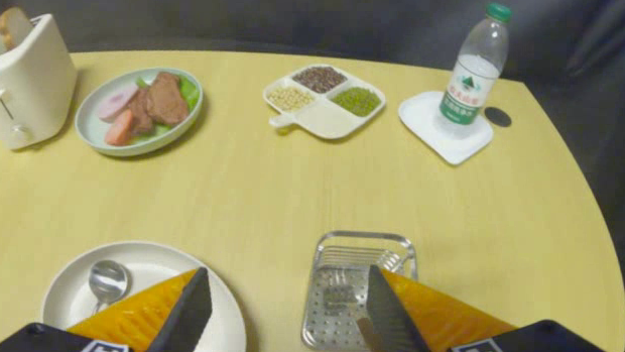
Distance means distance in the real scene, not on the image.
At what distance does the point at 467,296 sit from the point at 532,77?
0.665m

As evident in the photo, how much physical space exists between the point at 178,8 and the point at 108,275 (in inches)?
25.44

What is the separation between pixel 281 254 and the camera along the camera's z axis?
1.131 feet

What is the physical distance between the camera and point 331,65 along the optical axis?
62.5 centimetres

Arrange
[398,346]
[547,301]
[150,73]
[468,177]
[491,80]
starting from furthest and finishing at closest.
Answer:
[150,73], [468,177], [491,80], [547,301], [398,346]

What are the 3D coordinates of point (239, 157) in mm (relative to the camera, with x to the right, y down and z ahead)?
(-98, -27, 437)

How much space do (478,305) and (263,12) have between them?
70.2 centimetres

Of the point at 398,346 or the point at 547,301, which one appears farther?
the point at 547,301

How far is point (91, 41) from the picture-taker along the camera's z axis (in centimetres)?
67.4

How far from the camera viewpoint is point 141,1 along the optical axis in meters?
0.585

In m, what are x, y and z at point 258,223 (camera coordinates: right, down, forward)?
(-0.061, 0.063, 0.370)

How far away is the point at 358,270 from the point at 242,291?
0.385ft

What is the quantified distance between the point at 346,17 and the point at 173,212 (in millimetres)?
548

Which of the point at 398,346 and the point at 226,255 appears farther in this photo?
the point at 226,255

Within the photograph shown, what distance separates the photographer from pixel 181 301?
0.367 ft

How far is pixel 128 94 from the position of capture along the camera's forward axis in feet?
1.559

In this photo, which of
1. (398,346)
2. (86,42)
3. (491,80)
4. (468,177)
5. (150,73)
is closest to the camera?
(398,346)

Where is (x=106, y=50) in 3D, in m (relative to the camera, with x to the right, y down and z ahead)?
(-0.555, -0.372, 0.701)

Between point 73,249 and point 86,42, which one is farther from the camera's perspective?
point 86,42

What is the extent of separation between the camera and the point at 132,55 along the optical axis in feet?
2.058

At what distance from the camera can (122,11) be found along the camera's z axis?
23.83 inches

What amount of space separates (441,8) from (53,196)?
0.790 m

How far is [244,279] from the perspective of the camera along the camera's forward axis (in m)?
0.320
